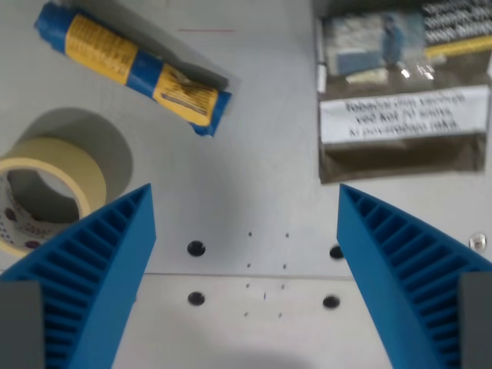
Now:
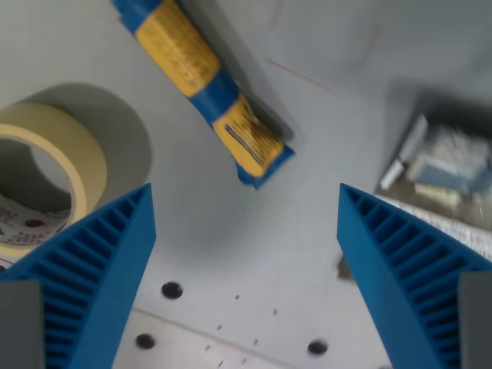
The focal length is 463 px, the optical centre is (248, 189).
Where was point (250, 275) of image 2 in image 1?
[252, 211]
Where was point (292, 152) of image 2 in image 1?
[229, 95]
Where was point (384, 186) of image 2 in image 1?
[321, 90]
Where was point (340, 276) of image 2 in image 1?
[323, 182]
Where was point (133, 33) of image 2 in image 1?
[64, 53]
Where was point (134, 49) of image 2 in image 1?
[76, 67]
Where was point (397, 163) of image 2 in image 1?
[320, 65]
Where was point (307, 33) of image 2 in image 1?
out of view
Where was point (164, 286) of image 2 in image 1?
[188, 247]
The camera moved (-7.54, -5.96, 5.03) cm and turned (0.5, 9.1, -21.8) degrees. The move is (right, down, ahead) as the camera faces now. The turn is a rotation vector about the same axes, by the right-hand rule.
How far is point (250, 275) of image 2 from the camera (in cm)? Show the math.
In image 1: (252, 211)
Lens distortion: small
Corrected for the turn = (252, 211) rotated by (-0.5, -9.1, 21.8) degrees = (170, 201)
Shift in x = 170 − 250 = -80 px
Pixels from centre = 170 − 248 = -78 px
Depth = (focal length × move right − pixels from centre × move ahead) ÷ shift = (463 × (-7.54) − (-78) × 5.03) ÷ (-80) = (-3491.02 − (-392.34)) ÷ (-80) = -3098.68 ÷ (-80) = 38.7 cm
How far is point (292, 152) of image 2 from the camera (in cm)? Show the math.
In image 1: (229, 95)
Lens distortion: small
Corrected for the turn = (229, 95) rotated by (-0.5, -9.1, 21.8) degrees = (192, 84)
Shift in x = 192 − 292 = -100 px
Pixels from centre = 192 − 248 = -56 px
Depth = (focal length × move right − pixels from centre × move ahead) ÷ shift = (463 × (-7.54) − (-56) × 5.03) ÷ (-100) = (-3491.02 − (-281.68)) ÷ (-100) = -3209.34 ÷ (-100) = 32.1 cm
